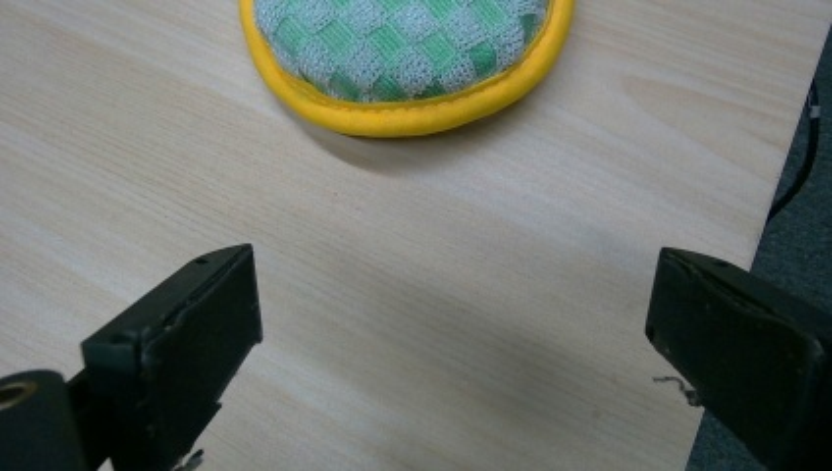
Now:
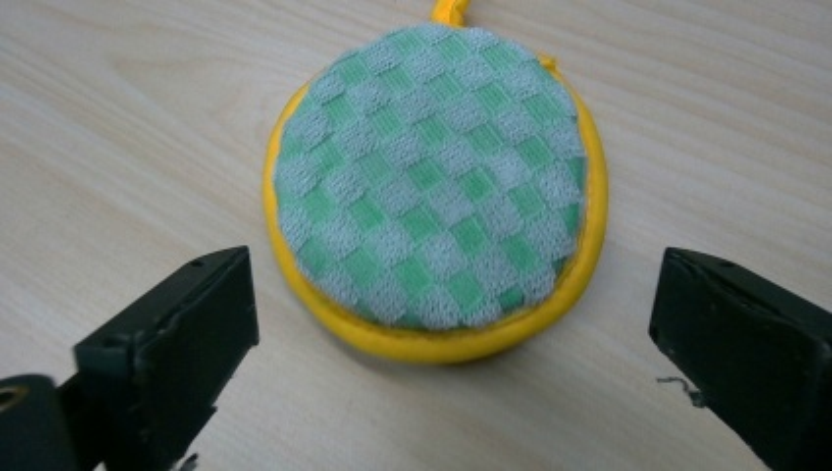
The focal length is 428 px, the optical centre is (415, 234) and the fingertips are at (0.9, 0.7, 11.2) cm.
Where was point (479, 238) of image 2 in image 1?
[448, 4]
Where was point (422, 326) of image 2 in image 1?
[398, 87]
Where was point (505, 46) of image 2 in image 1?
out of view
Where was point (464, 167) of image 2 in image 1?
out of view
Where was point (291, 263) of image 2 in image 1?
[268, 55]
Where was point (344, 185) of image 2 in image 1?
out of view
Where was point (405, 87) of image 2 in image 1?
out of view
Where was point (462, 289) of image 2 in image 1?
[435, 48]
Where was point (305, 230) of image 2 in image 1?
[280, 10]
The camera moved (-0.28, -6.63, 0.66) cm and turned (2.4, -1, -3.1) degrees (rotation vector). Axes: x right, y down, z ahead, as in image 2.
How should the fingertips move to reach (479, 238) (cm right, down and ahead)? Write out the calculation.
In image 1: (448, 4)
Lens distortion: small
Corrected for the turn = (448, 4) rotated by (-2.4, 1, 3.1) degrees = (466, 28)
Disparity in y = 28 - 238 = -210 px
Pixels from centre = 28 - 234 = -206 px
Depth = (focal length × move down - pixels from centre × move ahead) / disparity = (428 × (-6.63) - (-206) × 0.66) / (-210) = (-2837.64 - (-135.96)) / (-210) = -2701.68 / (-210) = 12.9 cm
Right of the camera = (x - centre x) × depth / focal length = (479 - 415) × 12.9 / 428 = 1.9 cm
Down from the camera = (y - centre y) × depth / focal length = (238 - 234) × 12.9 / 428 = 0.1 cm
Offset = (right, down, depth) - fingertips = (1.9, 0.1, 12.9) - (0.9, 0.7, 11.2) = (1.0, -0.6, 1.7) cm
Between the fingers? no
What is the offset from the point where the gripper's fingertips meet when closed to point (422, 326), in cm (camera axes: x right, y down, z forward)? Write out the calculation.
In image 1: (398, 87)
Lens distortion: small
Corrected for the turn = (398, 87) rotated by (-2.4, 1, 3.1) degrees = (413, 106)
Disparity in y = 106 - 326 = -220 px
Pixels from centre = 106 - 234 = -128 px
Depth = (focal length × move down - pixels from centre × move ahead) / disparity = (428 × (-6.63) - (-128) × 0.66) / (-220) = (-2837.64 - (-84.48)) / (-220) = -2753.16 / (-220) = 12.5 cm
Right of the camera = (x - centre x) × depth / focal length = (422 - 415) × 12.5 / 428 = 0.2 cm
Down from the camera = (y - centre y) × depth / focal length = (326 - 234) × 12.5 / 428 = 2.7 cm
Offset = (right, down, depth) - fingertips = (0.2, 2.7, 12.5) - (0.9, 0.7, 11.2) = (-0.7, 2.0, 1.3) cm
Between the fingers? no
